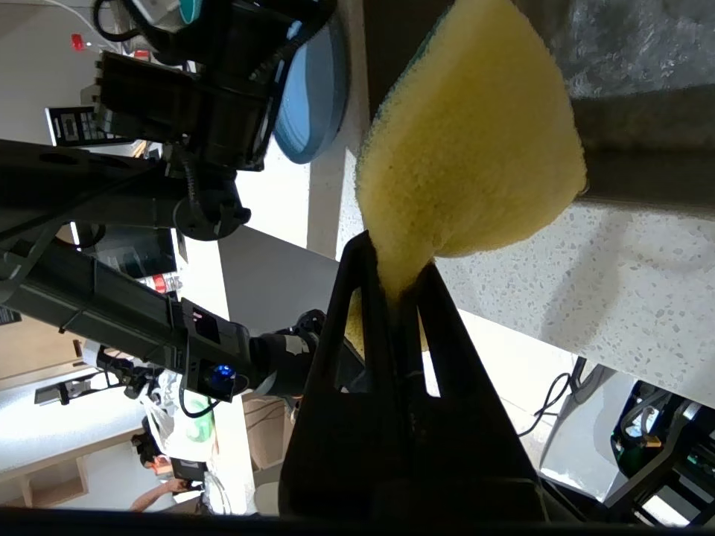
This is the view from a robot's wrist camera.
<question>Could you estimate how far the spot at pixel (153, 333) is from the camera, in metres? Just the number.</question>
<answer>0.504</answer>
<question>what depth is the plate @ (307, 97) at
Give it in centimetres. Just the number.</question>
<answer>53.7</answer>
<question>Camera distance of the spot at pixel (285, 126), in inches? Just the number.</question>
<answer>23.7</answer>
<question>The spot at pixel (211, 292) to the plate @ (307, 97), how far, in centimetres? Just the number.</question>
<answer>87.9</answer>
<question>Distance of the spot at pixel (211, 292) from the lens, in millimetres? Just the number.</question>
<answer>1302</answer>
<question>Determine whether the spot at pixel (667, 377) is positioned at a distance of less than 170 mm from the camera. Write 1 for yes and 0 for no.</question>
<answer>0</answer>
